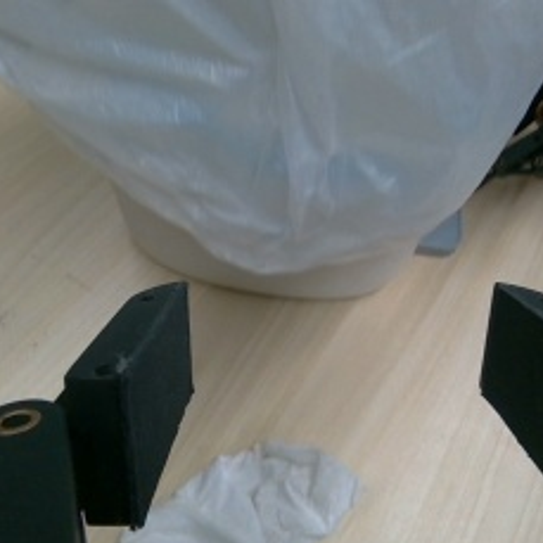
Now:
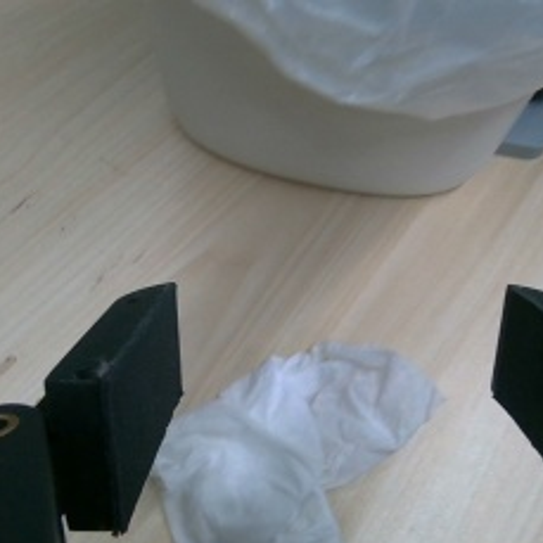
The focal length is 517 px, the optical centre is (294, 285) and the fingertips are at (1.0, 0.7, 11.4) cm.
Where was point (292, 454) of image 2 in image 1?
out of view
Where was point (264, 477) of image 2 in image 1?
out of view
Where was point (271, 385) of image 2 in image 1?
[219, 482]
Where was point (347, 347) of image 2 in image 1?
[283, 446]
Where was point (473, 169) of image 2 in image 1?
[395, 269]
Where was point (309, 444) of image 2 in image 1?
[252, 535]
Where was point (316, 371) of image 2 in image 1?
[257, 467]
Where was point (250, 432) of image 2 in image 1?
[202, 527]
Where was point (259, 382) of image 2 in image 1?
[209, 480]
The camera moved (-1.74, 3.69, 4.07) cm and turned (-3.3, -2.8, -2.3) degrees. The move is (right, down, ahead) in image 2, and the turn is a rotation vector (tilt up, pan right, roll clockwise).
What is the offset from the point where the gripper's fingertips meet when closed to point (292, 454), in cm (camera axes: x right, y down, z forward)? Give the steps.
In image 1: out of view, so can't triangulate
Depth by eye ≈ 19.0 cm
Right of the camera = (x − centre x) × depth ÷ focal length = (292 − 294) × 19.0 ÷ 517 = -0.1 cm
Down from the camera = (y − centre y) × depth ÷ focal length = (454 − 285) × 19.0 ÷ 517 = 6.2 cm
From the fingertips = (right, down, depth) − fingertips = (-0.1, 6.2, 19.0) − (1.0, 0.7, 11.4) = (-1.1, 5.5, 7.6) cm
Between the fingers? no
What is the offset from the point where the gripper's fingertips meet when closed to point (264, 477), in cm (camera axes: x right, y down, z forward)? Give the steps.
In image 1: out of view, so can't triangulate
Depth by eye ≈ 18.7 cm
Right of the camera = (x − centre x) × depth ÷ focal length = (264 − 294) × 18.7 ÷ 517 = -1.1 cm
Down from the camera = (y − centre y) × depth ÷ focal length = (477 − 285) × 18.7 ÷ 517 = 6.9 cm
From the fingertips = (right, down, depth) − fingertips = (-1.1, 6.9, 18.7) − (1.0, 0.7, 11.4) = (-2.1, 6.2, 7.3) cm
Between the fingers? no
